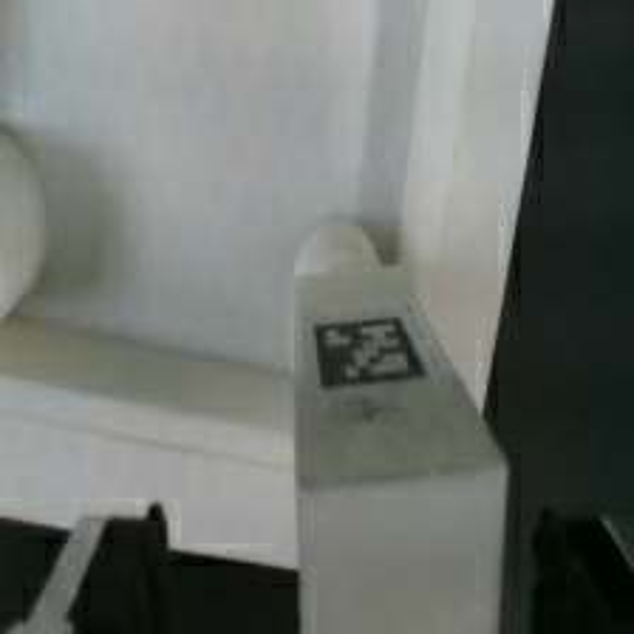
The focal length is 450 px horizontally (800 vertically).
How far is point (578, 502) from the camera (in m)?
0.186
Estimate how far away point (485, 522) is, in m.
0.070
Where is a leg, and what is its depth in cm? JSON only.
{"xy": [383, 425], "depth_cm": 7.8}
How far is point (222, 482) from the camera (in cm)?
14.3
